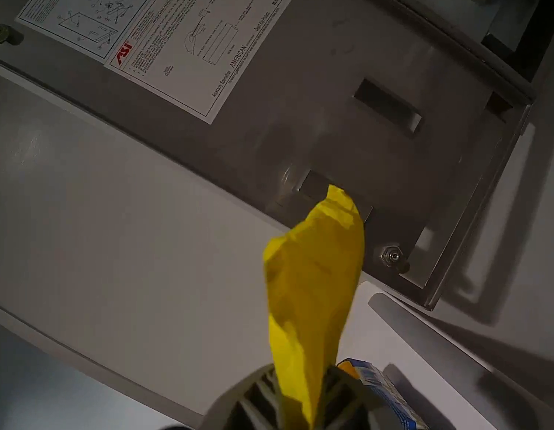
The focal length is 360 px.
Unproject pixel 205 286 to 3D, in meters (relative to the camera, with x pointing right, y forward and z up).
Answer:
(-0.148, 0.721, -0.141)

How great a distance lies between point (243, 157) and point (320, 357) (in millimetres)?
306

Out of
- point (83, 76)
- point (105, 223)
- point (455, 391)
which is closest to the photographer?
point (455, 391)

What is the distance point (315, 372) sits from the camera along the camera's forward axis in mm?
102

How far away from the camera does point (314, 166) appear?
0.394 meters

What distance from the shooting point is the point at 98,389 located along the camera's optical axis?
2.144m

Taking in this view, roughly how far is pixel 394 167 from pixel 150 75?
0.928 feet

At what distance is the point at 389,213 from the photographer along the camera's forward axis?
0.397m

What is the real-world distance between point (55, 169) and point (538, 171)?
0.850m

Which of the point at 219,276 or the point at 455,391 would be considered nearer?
the point at 455,391

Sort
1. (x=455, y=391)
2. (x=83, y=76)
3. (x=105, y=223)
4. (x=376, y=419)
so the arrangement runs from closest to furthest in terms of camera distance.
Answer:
(x=376, y=419)
(x=455, y=391)
(x=83, y=76)
(x=105, y=223)

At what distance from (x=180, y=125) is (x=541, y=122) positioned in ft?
1.567

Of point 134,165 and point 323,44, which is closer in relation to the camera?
point 323,44

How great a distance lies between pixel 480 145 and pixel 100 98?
43.7 centimetres

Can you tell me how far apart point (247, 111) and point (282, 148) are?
54mm

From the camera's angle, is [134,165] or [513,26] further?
[134,165]

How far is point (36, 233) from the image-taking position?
711 millimetres

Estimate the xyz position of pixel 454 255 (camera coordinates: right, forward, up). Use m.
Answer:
(0.209, 0.403, -0.043)

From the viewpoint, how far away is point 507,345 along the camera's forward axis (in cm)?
44.8

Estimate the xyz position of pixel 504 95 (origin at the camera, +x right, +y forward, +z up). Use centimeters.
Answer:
(28.5, 42.9, 15.7)

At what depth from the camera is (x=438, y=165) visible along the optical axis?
1.342 ft

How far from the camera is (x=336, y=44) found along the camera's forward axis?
0.414 metres

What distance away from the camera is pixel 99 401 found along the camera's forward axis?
2143 mm
